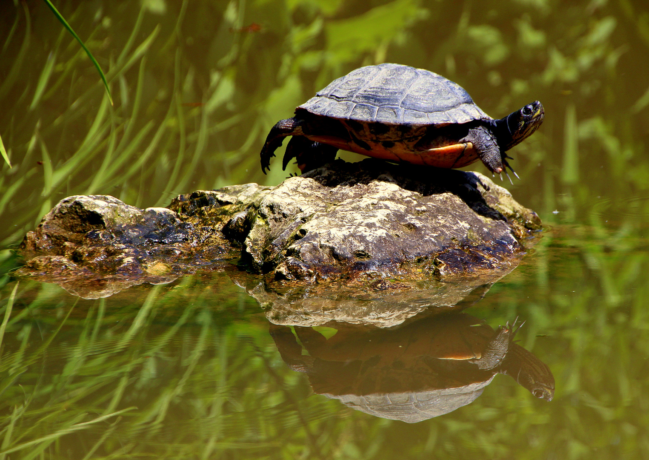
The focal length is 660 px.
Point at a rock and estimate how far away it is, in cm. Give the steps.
Position in the image: (293, 232)
Endpoints: (24, 248), (538, 221)
Size in the image = sqrt((538 - 24)**2 + (248 - 221)**2) = 515 px
Physical size ~ 51.0 cm
Distance = focal length * physical size / size in the image = 660 * 51.0 / 515 = 65.4 cm
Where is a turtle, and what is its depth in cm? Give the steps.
Position in the image: (399, 123)
Endpoints: (278, 122), (539, 123)
Size in the image = sqrt((539 - 278)**2 + (123 - 122)**2) = 261 px
Physical size ~ 26.8 cm
Distance = focal length * physical size / size in the image = 660 * 26.8 / 261 = 67.8 cm
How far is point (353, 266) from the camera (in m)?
0.575
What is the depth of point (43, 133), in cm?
93.6
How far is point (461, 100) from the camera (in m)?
0.674
